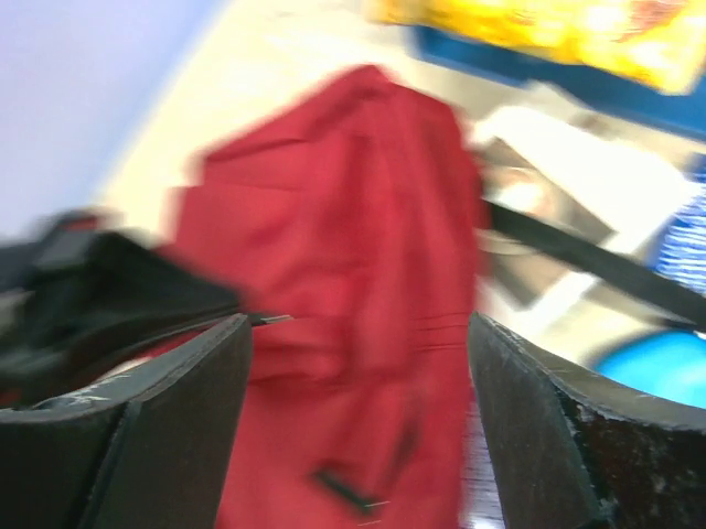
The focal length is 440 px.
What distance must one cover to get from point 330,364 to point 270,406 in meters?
0.060

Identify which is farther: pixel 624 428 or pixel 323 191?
pixel 323 191

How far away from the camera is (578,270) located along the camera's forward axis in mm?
317

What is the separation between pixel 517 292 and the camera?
12.85 inches

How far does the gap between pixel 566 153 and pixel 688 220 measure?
0.101 metres

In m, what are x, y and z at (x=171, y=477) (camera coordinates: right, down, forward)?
(-0.039, 0.042, 0.088)

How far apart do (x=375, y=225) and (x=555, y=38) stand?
6.81 inches

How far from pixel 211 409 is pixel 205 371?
0.011m

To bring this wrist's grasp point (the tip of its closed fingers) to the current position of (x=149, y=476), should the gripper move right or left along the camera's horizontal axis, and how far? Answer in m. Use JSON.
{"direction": "left", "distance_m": 0.038}

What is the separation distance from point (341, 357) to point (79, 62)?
20.15 inches

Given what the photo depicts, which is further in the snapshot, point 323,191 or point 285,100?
point 285,100

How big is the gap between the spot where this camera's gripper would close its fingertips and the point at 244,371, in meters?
0.040

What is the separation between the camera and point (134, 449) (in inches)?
2.89

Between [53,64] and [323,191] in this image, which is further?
[53,64]

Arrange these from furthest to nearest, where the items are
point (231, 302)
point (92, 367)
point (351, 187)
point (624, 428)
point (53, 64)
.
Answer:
point (53, 64)
point (351, 187)
point (231, 302)
point (92, 367)
point (624, 428)

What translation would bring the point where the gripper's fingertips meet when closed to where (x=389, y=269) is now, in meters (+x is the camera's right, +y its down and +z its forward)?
(0.019, -0.019, 0.131)

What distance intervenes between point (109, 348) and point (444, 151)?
0.237 metres

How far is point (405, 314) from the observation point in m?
0.277

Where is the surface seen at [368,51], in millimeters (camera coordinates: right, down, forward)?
(8, -252, 493)

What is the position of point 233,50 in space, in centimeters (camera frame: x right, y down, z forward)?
(-17.0, -29.2, 56.8)

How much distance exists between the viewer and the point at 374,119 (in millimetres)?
307

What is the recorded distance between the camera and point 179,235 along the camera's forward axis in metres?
0.387

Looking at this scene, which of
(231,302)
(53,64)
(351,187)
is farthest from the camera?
(53,64)

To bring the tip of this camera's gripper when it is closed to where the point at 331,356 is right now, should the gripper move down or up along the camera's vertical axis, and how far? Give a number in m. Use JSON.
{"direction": "down", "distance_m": 0.035}

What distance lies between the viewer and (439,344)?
0.278m

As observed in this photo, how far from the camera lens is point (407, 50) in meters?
0.476

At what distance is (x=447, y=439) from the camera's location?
0.275 meters
